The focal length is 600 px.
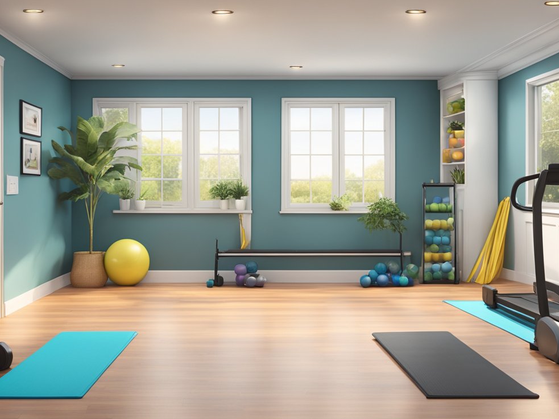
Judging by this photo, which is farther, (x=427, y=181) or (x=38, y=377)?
(x=427, y=181)

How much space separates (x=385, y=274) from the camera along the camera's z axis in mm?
7540

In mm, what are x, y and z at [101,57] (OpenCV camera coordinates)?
(-2007, -1718, 6676)

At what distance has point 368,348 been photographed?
170 inches

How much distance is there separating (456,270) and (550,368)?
3886 millimetres

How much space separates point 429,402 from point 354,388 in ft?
1.44

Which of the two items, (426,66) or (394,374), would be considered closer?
(394,374)

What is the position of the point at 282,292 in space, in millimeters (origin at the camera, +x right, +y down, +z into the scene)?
(39, 971, 6986)

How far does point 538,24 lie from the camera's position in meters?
5.58

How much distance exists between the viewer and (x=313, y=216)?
796 cm

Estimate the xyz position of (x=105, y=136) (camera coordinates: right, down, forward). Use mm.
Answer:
(-2115, -884, 7199)

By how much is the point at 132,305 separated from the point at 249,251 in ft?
6.19

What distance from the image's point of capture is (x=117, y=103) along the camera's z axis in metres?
7.88

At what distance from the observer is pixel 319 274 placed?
7878 mm

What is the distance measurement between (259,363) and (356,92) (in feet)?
16.3

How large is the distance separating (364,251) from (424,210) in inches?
36.7

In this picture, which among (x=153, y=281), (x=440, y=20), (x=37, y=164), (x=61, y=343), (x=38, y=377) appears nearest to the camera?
(x=38, y=377)

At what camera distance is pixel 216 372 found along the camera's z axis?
372 centimetres

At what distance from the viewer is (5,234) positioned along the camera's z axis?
5548mm

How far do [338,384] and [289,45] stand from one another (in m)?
3.84

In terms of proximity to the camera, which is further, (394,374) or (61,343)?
(61,343)

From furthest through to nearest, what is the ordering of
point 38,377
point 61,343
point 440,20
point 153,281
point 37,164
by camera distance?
point 153,281 → point 37,164 → point 440,20 → point 61,343 → point 38,377

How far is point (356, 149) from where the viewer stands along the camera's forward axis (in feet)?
26.4
